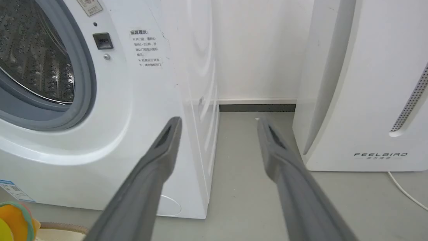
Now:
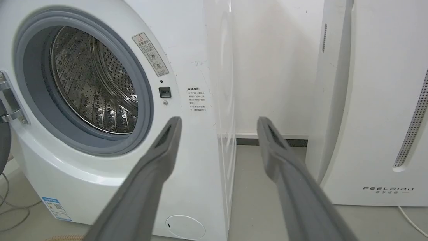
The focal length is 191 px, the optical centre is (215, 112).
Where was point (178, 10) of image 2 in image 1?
out of view
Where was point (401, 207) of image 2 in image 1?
[390, 172]
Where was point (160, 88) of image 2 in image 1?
[95, 35]
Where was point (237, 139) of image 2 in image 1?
[221, 106]
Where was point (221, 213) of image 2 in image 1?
[197, 190]
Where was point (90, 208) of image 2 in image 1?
[49, 190]
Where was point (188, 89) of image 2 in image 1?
[131, 33]
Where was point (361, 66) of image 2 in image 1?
[370, 8]
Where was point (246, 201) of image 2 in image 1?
[228, 172]
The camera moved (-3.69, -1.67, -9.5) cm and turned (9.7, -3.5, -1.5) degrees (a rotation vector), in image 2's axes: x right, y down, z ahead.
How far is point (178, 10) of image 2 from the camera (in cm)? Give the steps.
Match in image 1: out of view, so can't triangulate
Estimated depth ≈ 29.1 cm
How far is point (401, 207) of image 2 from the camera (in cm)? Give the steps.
Match in image 1: (390, 172)
Lens distortion: too large to triangulate
Estimated depth ≈ 60.7 cm
